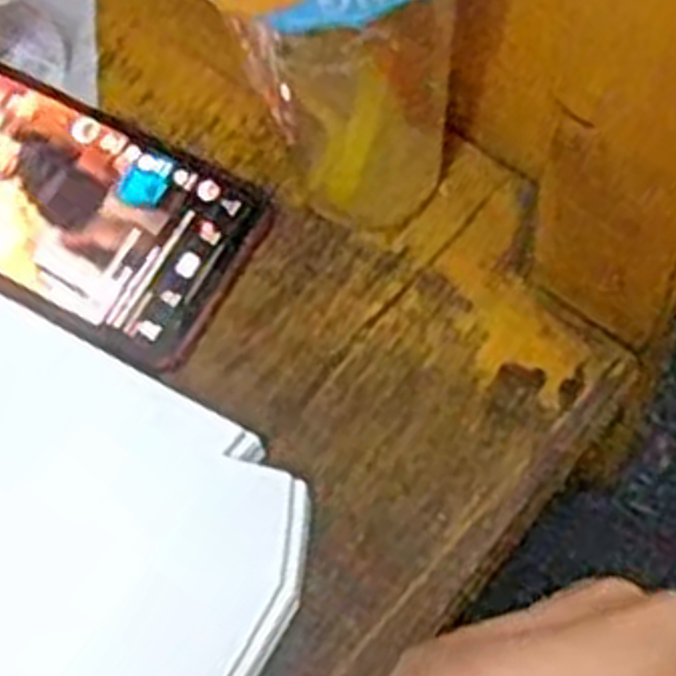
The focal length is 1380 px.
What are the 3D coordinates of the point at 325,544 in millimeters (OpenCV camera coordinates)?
(-4, 69, 479)

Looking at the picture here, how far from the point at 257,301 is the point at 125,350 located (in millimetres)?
51

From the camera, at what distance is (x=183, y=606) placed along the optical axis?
0.46 meters

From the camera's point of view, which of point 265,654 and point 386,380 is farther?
point 386,380

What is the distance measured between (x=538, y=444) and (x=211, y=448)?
0.374 ft

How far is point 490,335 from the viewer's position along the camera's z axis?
0.50 metres

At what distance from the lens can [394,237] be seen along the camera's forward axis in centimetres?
51.4

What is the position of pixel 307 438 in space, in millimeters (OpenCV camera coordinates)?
(-11, 35, 494)

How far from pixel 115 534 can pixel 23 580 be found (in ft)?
0.11

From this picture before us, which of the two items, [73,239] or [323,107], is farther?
[73,239]

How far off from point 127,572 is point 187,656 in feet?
0.12

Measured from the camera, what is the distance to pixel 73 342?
0.50 meters

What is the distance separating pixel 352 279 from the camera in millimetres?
512

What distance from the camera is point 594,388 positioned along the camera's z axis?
494 mm

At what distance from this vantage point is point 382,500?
48.3 cm

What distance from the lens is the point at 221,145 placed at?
1.754ft

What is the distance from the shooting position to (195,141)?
1.766ft

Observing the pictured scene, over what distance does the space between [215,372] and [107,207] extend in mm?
76

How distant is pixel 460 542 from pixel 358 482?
0.133ft

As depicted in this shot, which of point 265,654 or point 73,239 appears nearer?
point 265,654

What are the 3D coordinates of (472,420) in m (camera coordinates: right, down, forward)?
(0.048, 0.029, 0.492)
